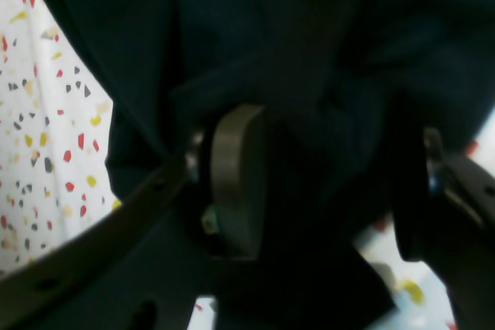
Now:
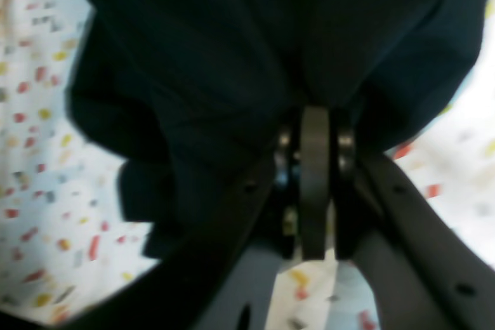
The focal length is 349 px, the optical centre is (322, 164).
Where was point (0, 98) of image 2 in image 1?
[48, 168]
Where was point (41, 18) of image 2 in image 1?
[74, 83]
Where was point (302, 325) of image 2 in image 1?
out of view
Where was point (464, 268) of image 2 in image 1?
on the gripper
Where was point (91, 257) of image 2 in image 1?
hidden
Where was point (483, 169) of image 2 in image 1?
out of view
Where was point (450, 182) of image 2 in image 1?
out of view
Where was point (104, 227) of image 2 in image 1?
hidden
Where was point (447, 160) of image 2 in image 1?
out of view
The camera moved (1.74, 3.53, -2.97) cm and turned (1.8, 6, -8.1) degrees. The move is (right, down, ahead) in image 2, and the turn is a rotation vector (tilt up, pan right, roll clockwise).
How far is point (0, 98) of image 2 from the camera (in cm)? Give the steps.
Same point in image 1: (48, 168)
Lens distortion: too large to triangulate
Depth ≈ 30.8 cm
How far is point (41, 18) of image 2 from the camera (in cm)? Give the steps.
Same point in image 1: (74, 83)
Lens distortion: small
With the camera's turn undone = (74, 83) rotated by (-1.8, -6, 8.1) degrees = (32, 49)
Shift in y = 49 - 18 = 31 px
Pixels from centre = 49 - 164 = -115 px
Depth = (focal length · move down - pixels from centre · move ahead) / shift = (349 · 3.53 - (-115) · (-2.97)) / 31 = (1231.97 - 341.55) / 31 = 890.42 / 31 = 28.7 cm
